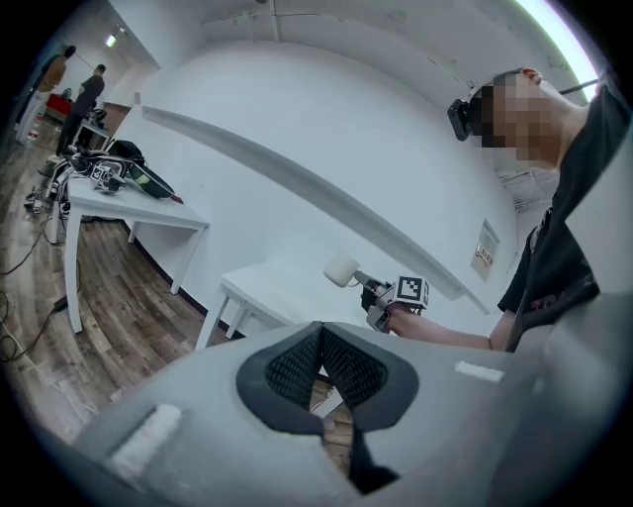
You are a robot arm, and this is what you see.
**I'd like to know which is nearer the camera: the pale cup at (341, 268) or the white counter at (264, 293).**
the pale cup

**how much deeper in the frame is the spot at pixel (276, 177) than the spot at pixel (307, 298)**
8.8 in

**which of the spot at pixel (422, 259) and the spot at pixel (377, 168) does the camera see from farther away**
the spot at pixel (422, 259)

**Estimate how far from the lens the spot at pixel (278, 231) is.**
43.2 in

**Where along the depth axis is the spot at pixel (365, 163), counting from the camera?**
38.5 in

